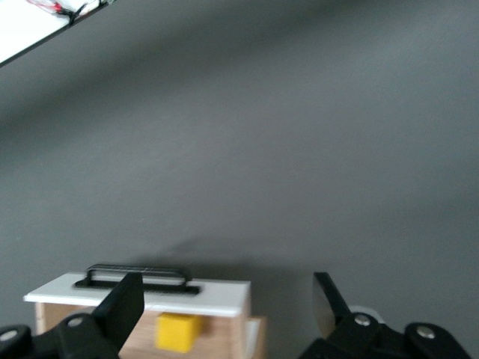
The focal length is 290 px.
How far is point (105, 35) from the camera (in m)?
0.54
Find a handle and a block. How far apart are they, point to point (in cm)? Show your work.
Handle: pixel (166, 288), depth ≈ 43.5 cm
Block: pixel (178, 331), depth ≈ 42.3 cm
Offset in the image plane ≈ 6.3 cm
Depth offset = 43.5 - 42.3 = 1.2 cm
Total distance = √(offset in the image plane² + depth offset²) = √(6.3² + 1.2²) = 6.4 cm
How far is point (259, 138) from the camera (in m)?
0.52
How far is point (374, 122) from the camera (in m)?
0.49
